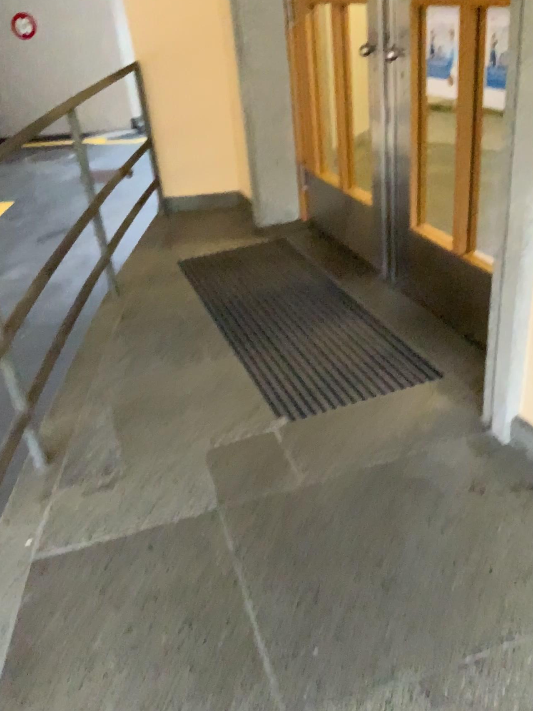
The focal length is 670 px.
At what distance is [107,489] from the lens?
2.07m

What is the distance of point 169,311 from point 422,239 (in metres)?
1.20

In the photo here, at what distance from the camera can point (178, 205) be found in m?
4.50

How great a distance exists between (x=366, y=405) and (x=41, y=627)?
1.22 metres

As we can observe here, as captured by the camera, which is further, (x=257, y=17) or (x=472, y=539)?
(x=257, y=17)

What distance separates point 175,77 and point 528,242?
10.1 ft

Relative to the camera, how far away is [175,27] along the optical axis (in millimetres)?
4037

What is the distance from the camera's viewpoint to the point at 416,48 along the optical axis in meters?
2.52

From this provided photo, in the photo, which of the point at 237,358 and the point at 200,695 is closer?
the point at 200,695

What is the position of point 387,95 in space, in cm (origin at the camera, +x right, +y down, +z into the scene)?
(50, -106, 271)

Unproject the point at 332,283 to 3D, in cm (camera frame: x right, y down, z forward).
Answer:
(32, -35, 326)

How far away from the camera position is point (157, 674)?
1.49 metres

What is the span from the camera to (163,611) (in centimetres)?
165

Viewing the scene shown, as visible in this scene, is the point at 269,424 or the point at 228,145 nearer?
the point at 269,424

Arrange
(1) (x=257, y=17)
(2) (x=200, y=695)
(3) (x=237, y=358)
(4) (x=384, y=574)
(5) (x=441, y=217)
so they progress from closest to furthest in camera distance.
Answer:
(2) (x=200, y=695) < (4) (x=384, y=574) < (3) (x=237, y=358) < (1) (x=257, y=17) < (5) (x=441, y=217)

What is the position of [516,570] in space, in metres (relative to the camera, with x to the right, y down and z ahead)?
(0.61, 0.53, 1.63)

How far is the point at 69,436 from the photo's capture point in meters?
2.33

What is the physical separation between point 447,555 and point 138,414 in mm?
1204

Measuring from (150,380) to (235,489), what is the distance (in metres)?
0.76

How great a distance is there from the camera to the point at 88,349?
2909 mm

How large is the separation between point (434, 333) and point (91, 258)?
1.55 metres

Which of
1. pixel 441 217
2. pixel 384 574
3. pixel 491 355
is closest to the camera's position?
pixel 384 574

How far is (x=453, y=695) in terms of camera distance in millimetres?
1371
